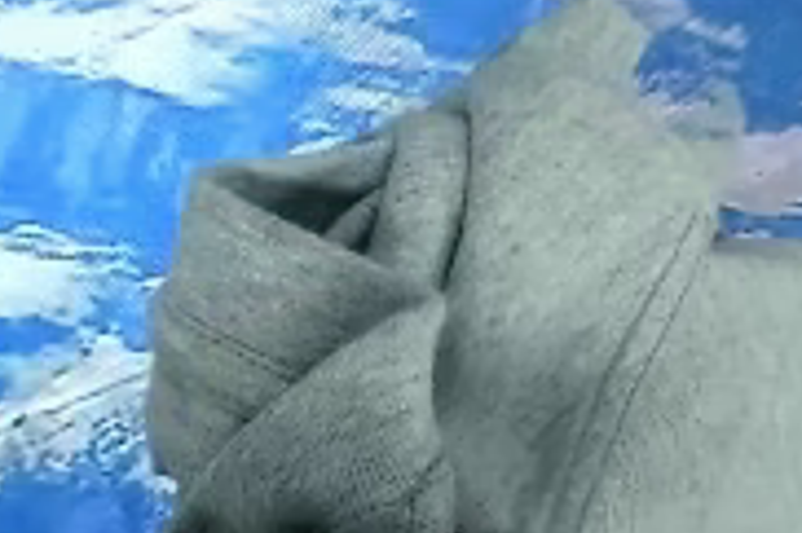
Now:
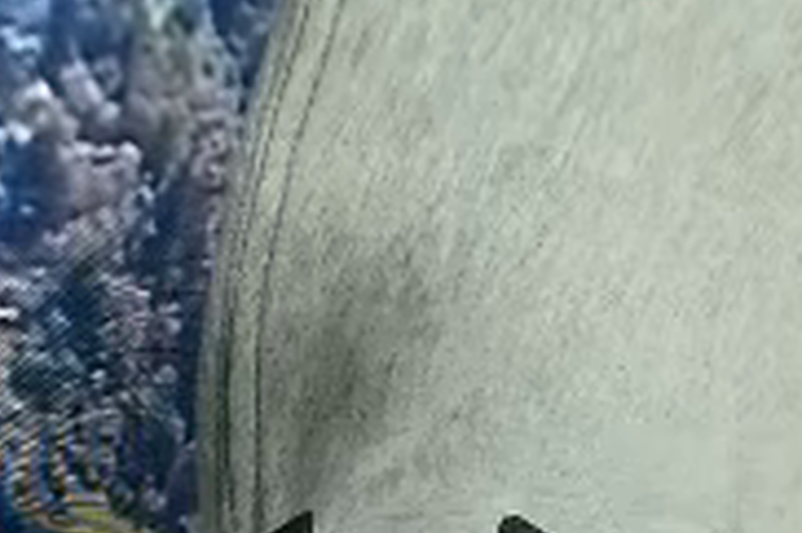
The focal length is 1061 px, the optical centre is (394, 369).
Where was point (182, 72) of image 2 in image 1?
out of view
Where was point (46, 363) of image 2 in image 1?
out of view
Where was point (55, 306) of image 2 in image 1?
out of view
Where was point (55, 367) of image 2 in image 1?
out of view
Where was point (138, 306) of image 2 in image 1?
out of view
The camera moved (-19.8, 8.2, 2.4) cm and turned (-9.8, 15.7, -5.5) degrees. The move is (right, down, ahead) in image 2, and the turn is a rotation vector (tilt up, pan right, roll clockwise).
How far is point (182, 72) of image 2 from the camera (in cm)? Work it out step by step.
Match in image 1: out of view, so can't triangulate
Depth by eye ≈ 17.3 cm
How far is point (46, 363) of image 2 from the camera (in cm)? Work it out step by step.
Match in image 1: out of view, so can't triangulate
Depth by eye ≈ 17.9 cm
